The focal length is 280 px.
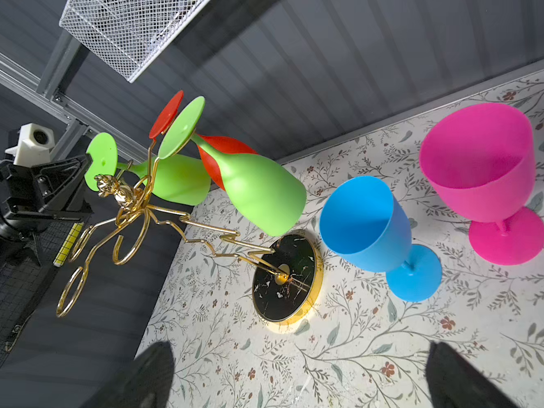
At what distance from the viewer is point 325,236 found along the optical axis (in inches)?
11.39

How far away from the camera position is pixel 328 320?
1.384 ft

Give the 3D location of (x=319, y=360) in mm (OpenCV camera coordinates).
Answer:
(72, 215, 403)

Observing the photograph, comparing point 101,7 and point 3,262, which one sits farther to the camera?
point 3,262

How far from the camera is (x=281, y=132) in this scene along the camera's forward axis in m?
0.684

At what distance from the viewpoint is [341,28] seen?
43.3cm

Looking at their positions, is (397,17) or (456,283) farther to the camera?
(397,17)

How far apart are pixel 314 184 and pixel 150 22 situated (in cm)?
37.6

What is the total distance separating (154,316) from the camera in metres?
0.807

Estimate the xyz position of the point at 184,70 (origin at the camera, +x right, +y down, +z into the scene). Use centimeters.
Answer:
(-17.9, -26.3, 59.9)

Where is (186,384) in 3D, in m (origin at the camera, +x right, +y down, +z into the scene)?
(-0.168, 0.343, 0.588)

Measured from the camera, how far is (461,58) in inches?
16.34

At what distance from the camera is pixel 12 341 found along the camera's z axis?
57.3 centimetres

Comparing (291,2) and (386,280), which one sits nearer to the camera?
(386,280)

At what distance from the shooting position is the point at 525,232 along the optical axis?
28.7 centimetres

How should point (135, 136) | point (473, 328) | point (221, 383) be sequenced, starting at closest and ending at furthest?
point (473, 328)
point (221, 383)
point (135, 136)

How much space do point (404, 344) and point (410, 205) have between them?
186 millimetres

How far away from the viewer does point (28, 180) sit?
416mm

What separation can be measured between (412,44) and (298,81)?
0.211m

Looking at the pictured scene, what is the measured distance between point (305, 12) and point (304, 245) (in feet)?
1.185

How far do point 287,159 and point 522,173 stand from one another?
0.548 metres

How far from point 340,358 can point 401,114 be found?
0.413 m

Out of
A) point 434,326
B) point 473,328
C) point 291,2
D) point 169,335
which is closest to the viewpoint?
point 473,328
